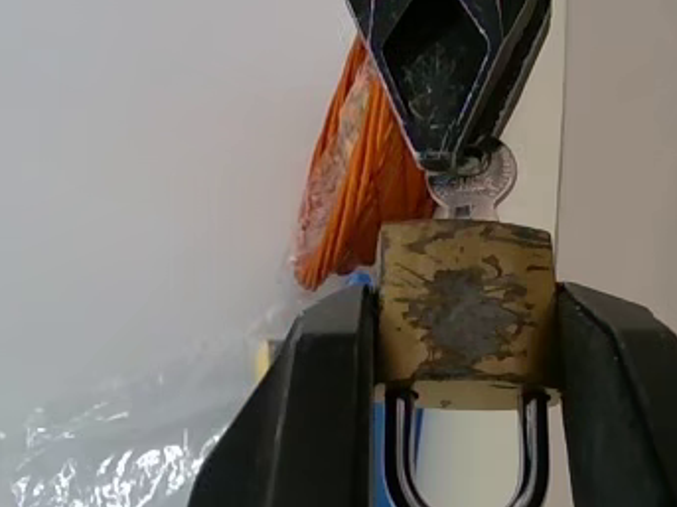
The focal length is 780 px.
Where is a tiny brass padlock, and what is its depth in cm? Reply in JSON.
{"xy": [464, 285], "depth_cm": 9.6}
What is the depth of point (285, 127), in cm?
75.5
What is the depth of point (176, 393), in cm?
55.6
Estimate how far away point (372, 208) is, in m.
0.527
